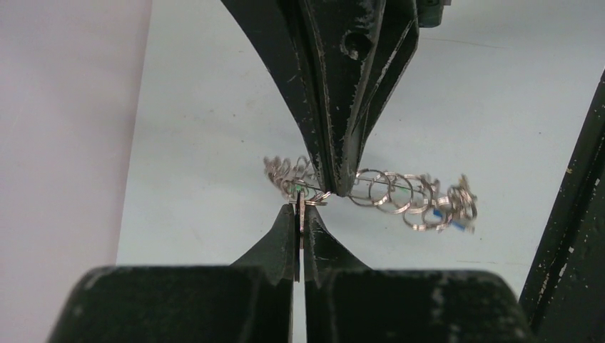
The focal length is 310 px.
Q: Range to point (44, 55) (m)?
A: 0.479 m
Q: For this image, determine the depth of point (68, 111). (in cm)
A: 53.0 cm
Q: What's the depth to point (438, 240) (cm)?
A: 39.1 cm
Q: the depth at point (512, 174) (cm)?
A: 35.3 cm
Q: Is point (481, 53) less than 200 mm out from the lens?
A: no
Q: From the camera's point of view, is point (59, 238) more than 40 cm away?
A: yes
